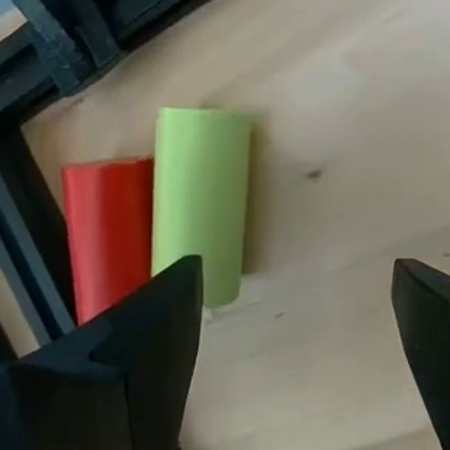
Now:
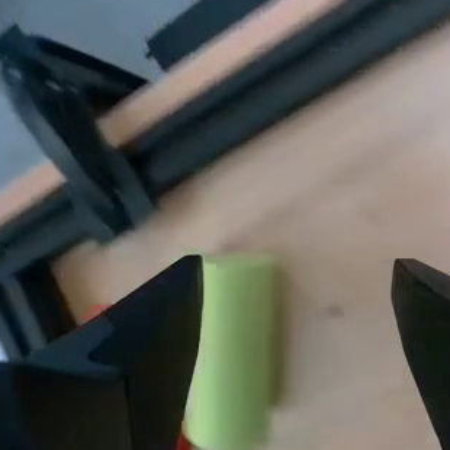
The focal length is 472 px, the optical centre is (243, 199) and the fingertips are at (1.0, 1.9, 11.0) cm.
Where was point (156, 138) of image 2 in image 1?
out of view
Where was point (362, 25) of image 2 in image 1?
out of view
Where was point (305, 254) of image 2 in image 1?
[286, 110]
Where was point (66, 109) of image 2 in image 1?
out of view
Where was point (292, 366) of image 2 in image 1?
[266, 231]
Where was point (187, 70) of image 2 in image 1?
out of view
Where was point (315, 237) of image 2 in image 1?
[297, 92]
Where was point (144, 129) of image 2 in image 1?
out of view
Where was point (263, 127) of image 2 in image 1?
out of view
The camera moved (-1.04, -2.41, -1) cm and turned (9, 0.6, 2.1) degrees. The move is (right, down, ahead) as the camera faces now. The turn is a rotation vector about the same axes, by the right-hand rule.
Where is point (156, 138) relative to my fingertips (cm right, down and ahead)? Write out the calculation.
Match in image 1: out of view, so can't triangulate
Depth by eye ~ 15.9 cm
Right of the camera = (x - centre x) * depth / focal length = (156 - 243) * 15.9 / 472 = -2.9 cm
Down from the camera = (y - centre y) * depth / focal length = (138 - 199) * 15.9 / 472 = -2.1 cm
Offset = (right, down, depth) - fingertips = (-2.9, -2.1, 15.9) - (1.0, 1.9, 11.0) = (-3.9, -4.0, 4.9) cm
Between the fingers? no
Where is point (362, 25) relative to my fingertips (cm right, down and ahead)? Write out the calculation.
Match in image 1: out of view, so can't triangulate
Depth by eye ~ 14.2 cm
Right of the camera = (x - centre x) * depth / focal length = (362 - 243) * 14.2 / 472 = 3.6 cm
Down from the camera = (y - centre y) * depth / focal length = (25 - 199) * 14.2 / 472 = -5.2 cm
Offset = (right, down, depth) - fingertips = (3.6, -5.2, 14.2) - (1.0, 1.9, 11.0) = (2.6, -7.1, 3.2) cm
Between the fingers? no
